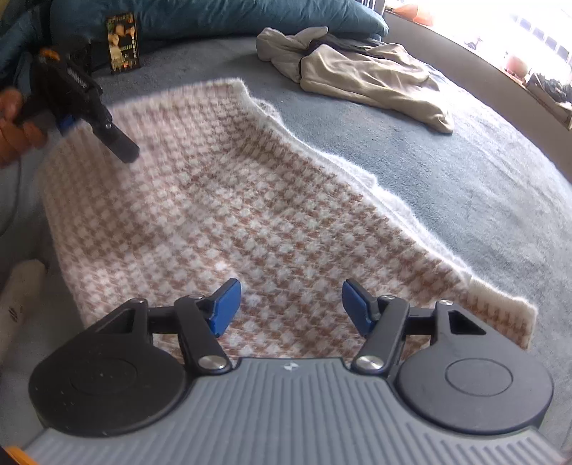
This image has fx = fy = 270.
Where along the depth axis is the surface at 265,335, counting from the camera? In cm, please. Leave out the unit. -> 18.4
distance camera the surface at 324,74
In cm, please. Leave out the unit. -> 47.5
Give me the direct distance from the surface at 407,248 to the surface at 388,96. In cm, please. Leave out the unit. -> 42.5
